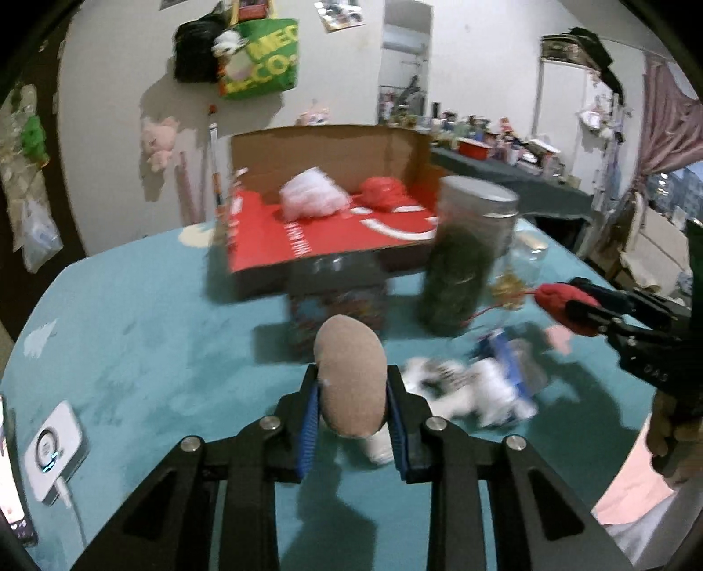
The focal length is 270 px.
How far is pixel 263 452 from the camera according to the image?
64 mm

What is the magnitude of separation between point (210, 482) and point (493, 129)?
2.025 m

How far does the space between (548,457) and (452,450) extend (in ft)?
0.506

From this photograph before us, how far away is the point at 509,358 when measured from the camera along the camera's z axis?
0.179 metres

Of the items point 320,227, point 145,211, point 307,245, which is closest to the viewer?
point 307,245

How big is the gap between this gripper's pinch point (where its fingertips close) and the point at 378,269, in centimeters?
7.9

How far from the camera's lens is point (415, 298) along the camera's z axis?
26.5 cm

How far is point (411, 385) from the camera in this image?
17.2 centimetres

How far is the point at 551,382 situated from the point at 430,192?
0.399 meters

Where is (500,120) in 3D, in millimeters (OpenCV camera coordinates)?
(1008, -1258, 1308)

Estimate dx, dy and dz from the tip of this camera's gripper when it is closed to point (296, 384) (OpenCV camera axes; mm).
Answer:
(-39, 22, 53)

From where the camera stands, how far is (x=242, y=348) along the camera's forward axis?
204 mm

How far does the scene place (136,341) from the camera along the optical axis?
0.644 feet

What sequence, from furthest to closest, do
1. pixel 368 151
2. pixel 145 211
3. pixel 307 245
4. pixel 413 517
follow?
1. pixel 145 211
2. pixel 368 151
3. pixel 307 245
4. pixel 413 517

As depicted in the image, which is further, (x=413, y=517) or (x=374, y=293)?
(x=374, y=293)

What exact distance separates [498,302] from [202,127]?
1.351 m

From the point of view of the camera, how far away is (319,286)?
165 mm

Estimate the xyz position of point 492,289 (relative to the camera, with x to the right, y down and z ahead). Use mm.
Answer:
(163, -18, 284)

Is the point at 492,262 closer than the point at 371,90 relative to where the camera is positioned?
Yes

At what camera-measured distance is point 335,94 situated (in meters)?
1.017

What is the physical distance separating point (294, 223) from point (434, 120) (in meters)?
1.245

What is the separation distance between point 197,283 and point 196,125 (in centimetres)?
115.6

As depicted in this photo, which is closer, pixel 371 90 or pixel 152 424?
pixel 152 424

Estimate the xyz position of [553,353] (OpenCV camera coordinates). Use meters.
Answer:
(0.201, 0.049, 0.211)

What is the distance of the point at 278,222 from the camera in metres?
0.384

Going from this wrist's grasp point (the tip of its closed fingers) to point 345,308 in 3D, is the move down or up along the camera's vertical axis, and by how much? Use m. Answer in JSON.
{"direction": "up", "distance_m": 0.032}

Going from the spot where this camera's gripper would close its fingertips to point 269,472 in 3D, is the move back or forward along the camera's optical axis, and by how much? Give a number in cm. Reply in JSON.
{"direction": "back", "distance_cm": 7.0}
